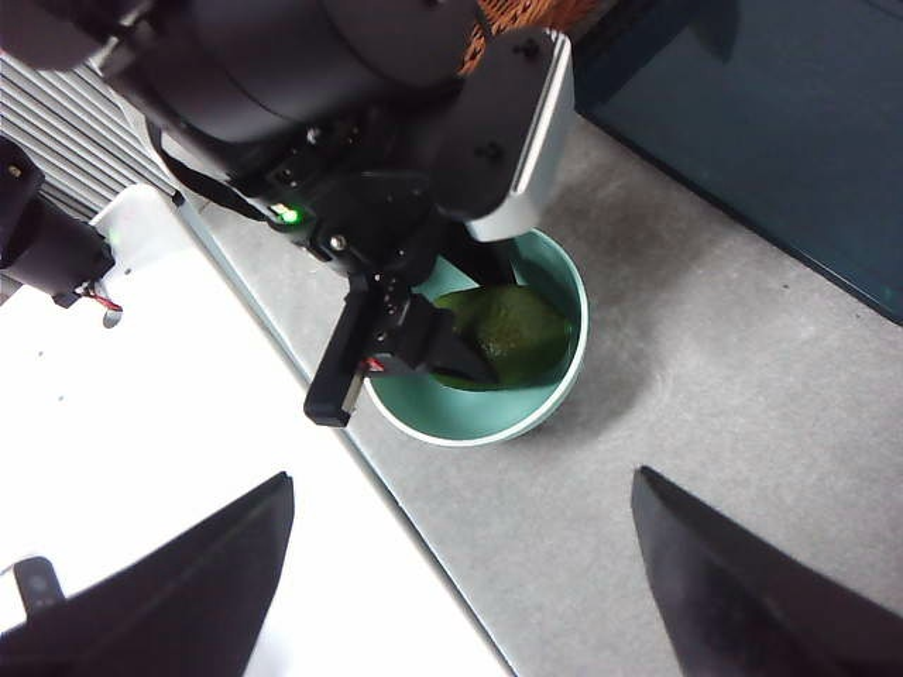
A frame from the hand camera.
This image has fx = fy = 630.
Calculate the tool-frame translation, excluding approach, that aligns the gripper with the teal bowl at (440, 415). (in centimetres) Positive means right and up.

[-1.2, -8.9]

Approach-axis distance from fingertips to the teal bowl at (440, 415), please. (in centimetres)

19.6

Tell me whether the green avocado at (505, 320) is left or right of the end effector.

right

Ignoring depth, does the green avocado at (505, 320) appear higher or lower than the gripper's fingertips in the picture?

higher

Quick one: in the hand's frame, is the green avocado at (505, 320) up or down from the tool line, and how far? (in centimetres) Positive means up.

-3.1

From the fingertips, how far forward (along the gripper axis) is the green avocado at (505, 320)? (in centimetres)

18.2

